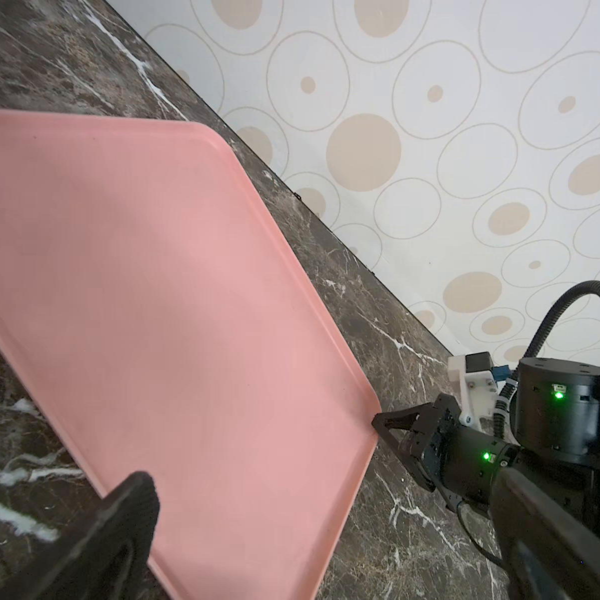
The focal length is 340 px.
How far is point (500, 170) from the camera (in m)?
0.472
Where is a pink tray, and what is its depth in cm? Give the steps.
Pixel: (100, 232)
Opposite edges: (21, 112), (328, 561)
Size in pixels = sqrt((328 - 21)^2 + (561 - 112)^2) = 544 px
Actual size ≈ 39.5 cm
Depth = focal length * actual size / size in pixels = 340 * 39.5 / 544 = 24.7 cm
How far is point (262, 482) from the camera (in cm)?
26.6
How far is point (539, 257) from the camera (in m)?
0.569
